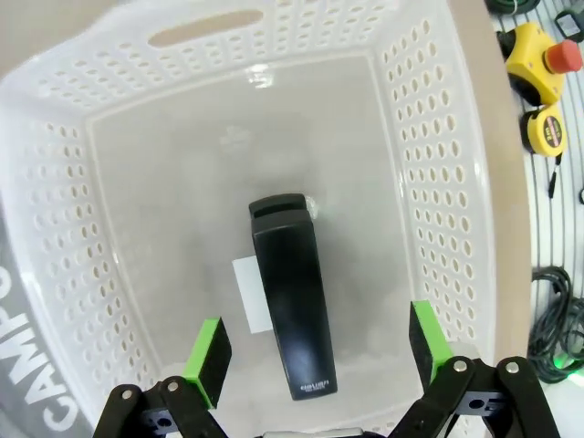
Input: check: width of the small black stapler at [292, 302] < 5 centimetres? Yes or no?
Output: yes
